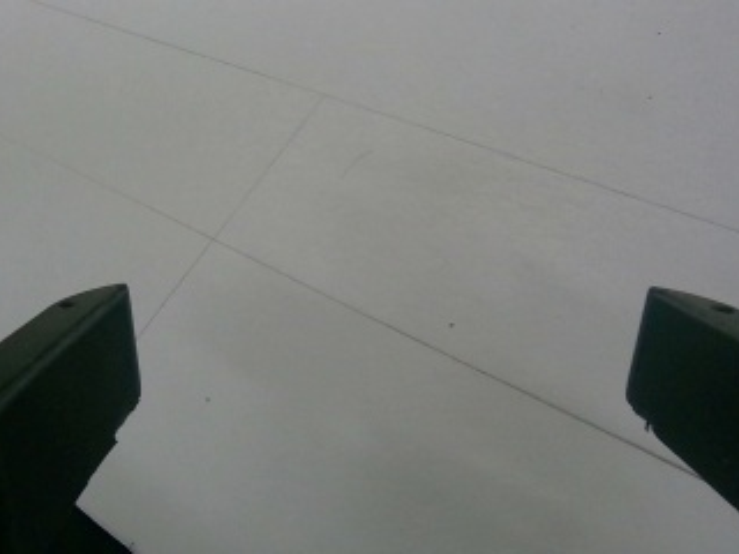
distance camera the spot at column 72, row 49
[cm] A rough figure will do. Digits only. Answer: 28
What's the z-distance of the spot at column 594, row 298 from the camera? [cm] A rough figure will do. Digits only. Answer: 19
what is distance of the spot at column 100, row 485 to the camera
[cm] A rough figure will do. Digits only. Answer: 17
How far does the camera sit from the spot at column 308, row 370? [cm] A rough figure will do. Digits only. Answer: 18
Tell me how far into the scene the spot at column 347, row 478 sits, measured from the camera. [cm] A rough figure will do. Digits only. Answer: 17
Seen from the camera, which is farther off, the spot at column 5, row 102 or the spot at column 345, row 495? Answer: spot at column 5, row 102
